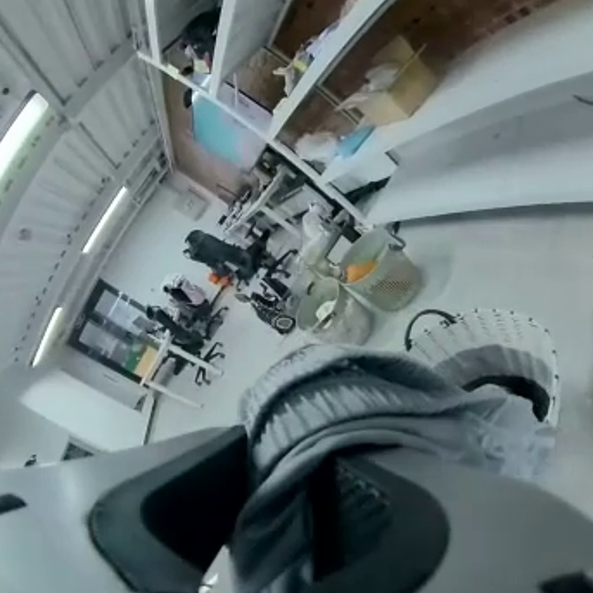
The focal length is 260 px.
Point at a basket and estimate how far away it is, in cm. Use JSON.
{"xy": [389, 286], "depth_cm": 116.5}
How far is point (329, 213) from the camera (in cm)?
231.1
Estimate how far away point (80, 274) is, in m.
4.156
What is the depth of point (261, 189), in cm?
283.6
